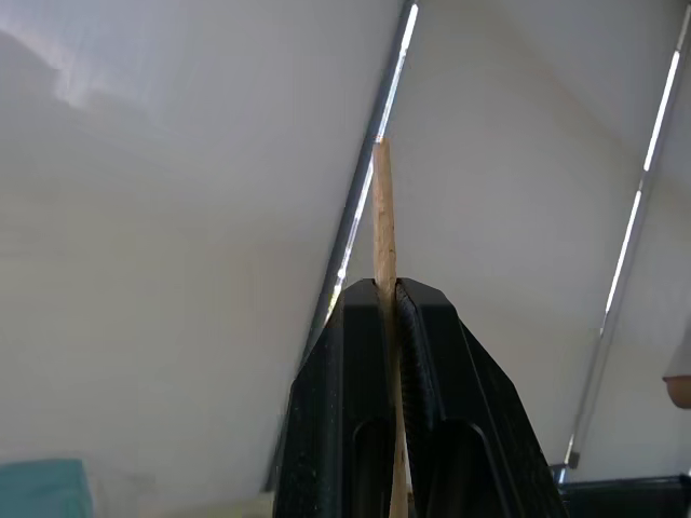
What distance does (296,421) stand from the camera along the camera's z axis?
0.063 m

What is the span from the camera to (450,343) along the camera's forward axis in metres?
0.070

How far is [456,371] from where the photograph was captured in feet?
0.217

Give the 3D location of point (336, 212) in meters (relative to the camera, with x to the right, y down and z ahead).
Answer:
(-0.015, -0.084, 0.768)

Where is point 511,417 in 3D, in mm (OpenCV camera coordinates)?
(25, 24, 63)

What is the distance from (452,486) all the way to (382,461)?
0.46 inches

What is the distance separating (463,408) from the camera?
0.202ft

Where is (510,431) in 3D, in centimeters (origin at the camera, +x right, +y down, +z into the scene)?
(2.4, 2.5, 6.1)

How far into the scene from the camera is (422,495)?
0.216 ft

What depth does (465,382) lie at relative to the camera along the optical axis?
0.065 metres

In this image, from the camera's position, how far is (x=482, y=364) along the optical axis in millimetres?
70

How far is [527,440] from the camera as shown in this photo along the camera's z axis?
6.1 centimetres

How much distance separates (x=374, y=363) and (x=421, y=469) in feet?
0.060

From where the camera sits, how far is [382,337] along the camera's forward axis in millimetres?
70
